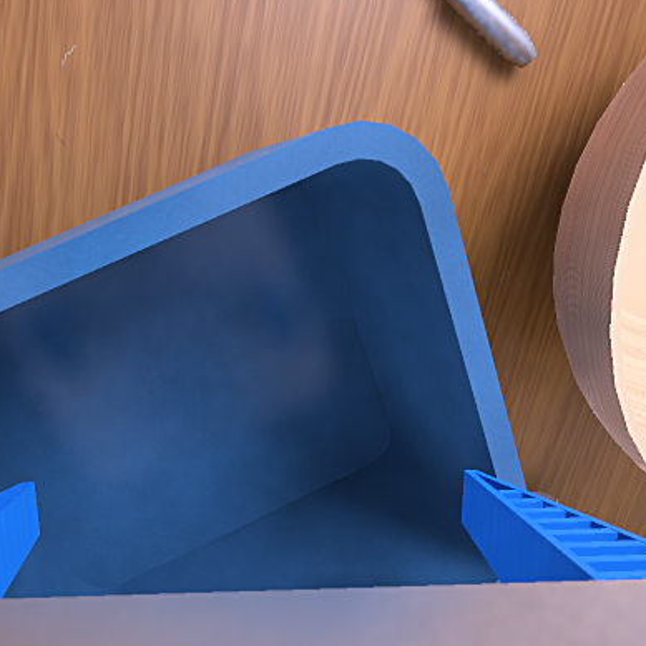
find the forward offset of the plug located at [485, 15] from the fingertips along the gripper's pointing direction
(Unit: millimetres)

67 millimetres

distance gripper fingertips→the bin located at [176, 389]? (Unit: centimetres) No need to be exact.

7 centimetres

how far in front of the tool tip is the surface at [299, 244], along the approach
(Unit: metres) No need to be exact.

0.07 metres

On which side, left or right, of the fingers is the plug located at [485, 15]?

Right

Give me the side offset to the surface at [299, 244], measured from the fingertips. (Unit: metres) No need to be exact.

0.02 metres to the right

